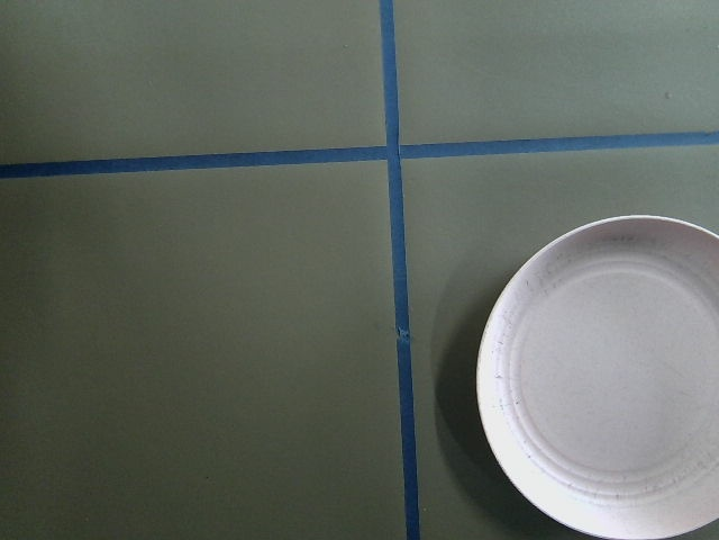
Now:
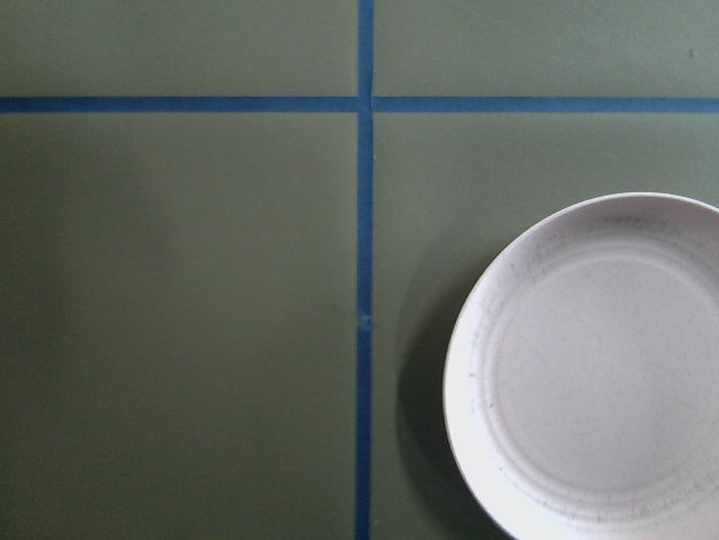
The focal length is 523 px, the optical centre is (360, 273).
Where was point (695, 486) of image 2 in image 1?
[698, 465]
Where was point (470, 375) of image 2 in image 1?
[497, 377]
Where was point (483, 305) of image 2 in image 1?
[505, 317]
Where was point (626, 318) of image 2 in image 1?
[627, 322]
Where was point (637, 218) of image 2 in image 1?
[630, 236]
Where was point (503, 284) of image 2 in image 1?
[521, 297]
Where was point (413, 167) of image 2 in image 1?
[438, 202]
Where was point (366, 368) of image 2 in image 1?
[407, 376]
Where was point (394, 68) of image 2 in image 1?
[418, 121]
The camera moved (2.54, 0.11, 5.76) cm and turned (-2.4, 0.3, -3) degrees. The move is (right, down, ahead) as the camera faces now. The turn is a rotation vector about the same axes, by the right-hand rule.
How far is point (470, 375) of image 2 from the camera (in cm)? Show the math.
Same point in image 1: (497, 377)
Lens distortion: small
Corrected for the turn = (497, 377) rotated by (2.4, -0.3, 3) degrees = (488, 361)
Parallax in x = 488 - 470 = 18 px
Pixels from centre = 488 - 360 = 128 px
Depth = (focal length * move right - pixels from centre * move ahead) / parallax = (523 * 2.54 - 128 * 5.76) / 18 = (1328.42 - 737.28) / 18 = 591.14 / 18 = 32.8 cm
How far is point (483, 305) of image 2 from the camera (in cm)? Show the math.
Same point in image 1: (505, 317)
Lens distortion: small
Corrected for the turn = (505, 317) rotated by (2.4, -0.3, 3) degrees = (500, 302)
Parallax in x = 500 - 483 = 17 px
Pixels from centre = 500 - 360 = 140 px
Depth = (focal length * move right - pixels from centre * move ahead) / parallax = (523 * 2.54 - 140 * 5.76) / 17 = (1328.42 - 806.4) / 17 = 522.02 / 17 = 30.7 cm
